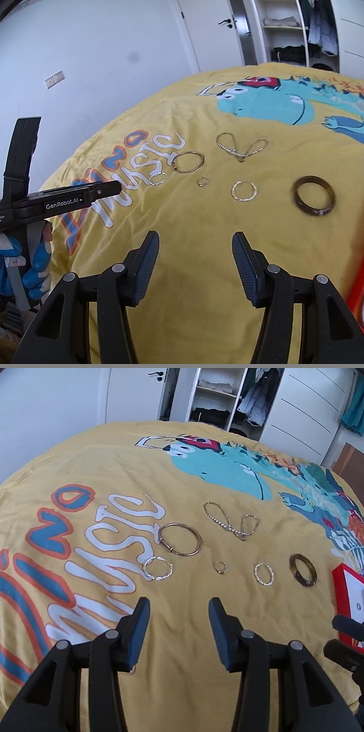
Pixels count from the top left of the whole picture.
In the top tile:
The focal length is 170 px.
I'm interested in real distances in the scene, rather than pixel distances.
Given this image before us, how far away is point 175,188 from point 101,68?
158.9cm

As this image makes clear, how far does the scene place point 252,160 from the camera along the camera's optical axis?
300 millimetres

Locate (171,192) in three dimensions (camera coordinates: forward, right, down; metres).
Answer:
(0.308, -0.018, 0.018)

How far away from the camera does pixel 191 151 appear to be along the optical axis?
14.88 inches

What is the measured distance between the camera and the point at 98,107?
1.35 m

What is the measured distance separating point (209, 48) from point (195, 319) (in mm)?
2300

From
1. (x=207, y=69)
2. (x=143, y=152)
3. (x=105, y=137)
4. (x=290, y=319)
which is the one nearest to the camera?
(x=290, y=319)

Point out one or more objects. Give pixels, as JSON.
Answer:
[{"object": "blue-and-white glove", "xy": [33, 269]}]

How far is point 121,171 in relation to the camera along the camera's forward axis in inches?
15.43

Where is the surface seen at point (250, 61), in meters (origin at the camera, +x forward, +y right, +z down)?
(1.440, 0.712, -1.334)

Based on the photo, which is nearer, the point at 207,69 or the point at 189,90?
the point at 189,90

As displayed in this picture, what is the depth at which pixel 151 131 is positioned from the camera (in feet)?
1.66

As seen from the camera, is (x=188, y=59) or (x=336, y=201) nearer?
(x=336, y=201)

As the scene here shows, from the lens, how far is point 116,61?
130.4 cm

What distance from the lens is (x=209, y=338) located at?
127mm

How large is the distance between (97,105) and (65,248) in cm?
144.8

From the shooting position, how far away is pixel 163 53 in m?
1.67

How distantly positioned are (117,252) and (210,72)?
116.2 cm
